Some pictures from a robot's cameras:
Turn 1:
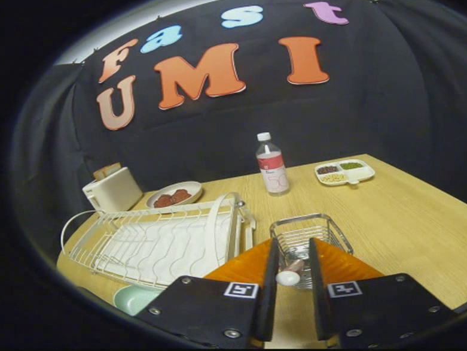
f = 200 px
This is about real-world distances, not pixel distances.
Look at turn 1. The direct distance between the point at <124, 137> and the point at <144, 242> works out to 595 millimeters.
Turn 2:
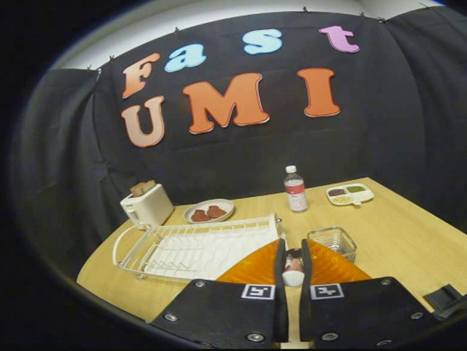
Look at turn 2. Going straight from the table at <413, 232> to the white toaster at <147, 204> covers 834 millimeters.
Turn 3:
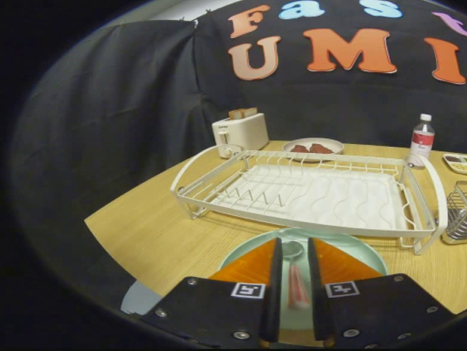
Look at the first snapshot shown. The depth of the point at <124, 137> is 776 millimeters.
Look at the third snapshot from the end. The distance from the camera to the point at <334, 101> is 579 millimeters.
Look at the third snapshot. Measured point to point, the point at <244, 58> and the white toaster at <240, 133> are 498 millimeters apart.
